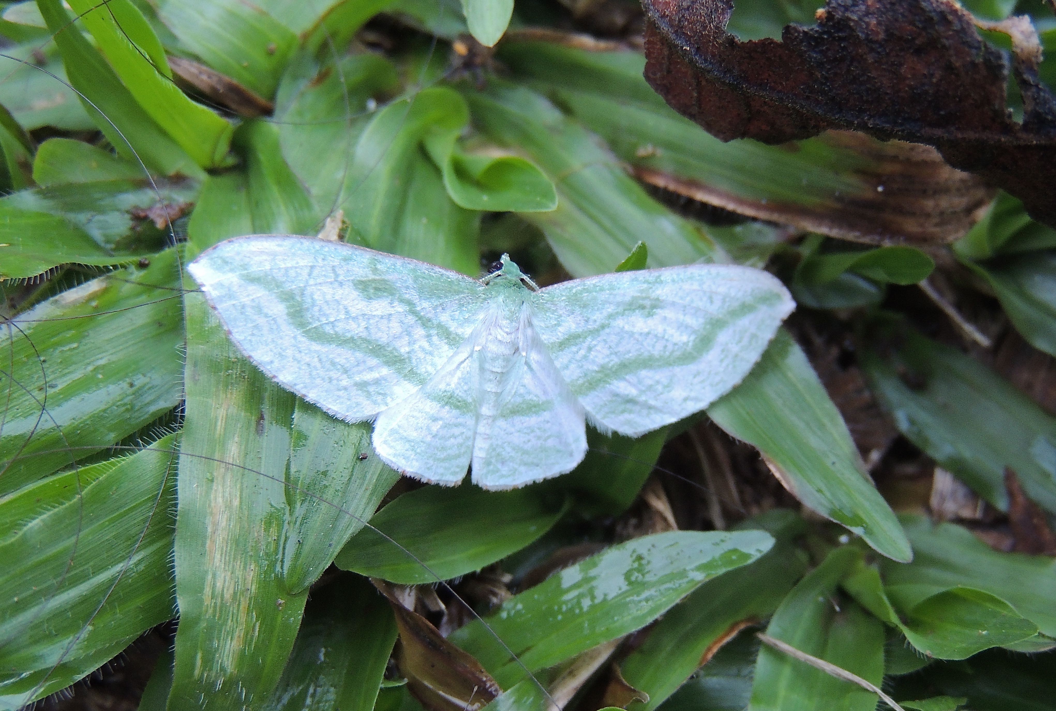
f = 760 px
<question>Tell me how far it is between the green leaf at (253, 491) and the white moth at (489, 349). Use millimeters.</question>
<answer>17mm.</answer>
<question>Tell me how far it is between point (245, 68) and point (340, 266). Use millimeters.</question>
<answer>19mm.</answer>
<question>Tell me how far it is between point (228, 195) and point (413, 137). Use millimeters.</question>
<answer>14mm.</answer>
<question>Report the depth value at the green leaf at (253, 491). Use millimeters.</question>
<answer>44mm.</answer>
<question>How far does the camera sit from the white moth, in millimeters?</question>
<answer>51mm.</answer>
